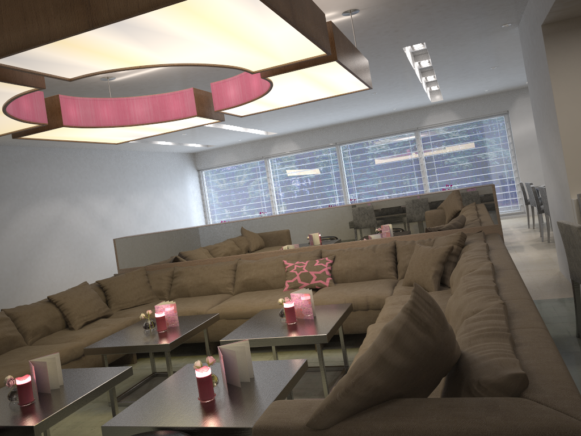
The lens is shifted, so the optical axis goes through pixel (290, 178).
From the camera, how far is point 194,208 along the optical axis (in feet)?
38.9

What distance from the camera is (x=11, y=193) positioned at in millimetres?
7191

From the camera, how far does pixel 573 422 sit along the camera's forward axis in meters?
1.08

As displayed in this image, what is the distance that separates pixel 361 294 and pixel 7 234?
221 inches

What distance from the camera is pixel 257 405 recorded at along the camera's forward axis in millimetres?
1944

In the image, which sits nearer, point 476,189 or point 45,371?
point 45,371

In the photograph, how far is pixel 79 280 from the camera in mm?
8149

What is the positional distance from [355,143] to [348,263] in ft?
23.6

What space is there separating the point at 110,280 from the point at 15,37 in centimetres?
313

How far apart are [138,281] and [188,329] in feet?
4.94

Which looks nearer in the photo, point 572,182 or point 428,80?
point 572,182

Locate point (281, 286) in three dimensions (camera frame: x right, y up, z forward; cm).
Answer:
(-7, -92, 428)

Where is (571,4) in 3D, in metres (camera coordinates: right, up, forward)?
(1.94, 1.20, 3.45)

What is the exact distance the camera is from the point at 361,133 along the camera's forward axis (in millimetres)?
10894

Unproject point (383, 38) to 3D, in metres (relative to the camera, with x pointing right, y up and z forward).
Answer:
(0.89, 1.32, 4.76)

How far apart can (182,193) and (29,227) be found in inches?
171

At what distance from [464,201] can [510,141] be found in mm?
6649

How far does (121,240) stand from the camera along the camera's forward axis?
5.25m

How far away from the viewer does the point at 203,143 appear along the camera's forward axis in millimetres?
10667

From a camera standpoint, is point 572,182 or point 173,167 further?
point 173,167

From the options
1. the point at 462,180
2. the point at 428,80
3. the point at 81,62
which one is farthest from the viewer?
the point at 462,180

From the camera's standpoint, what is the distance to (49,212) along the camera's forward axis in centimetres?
779

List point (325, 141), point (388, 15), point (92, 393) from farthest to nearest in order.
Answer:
1. point (325, 141)
2. point (388, 15)
3. point (92, 393)
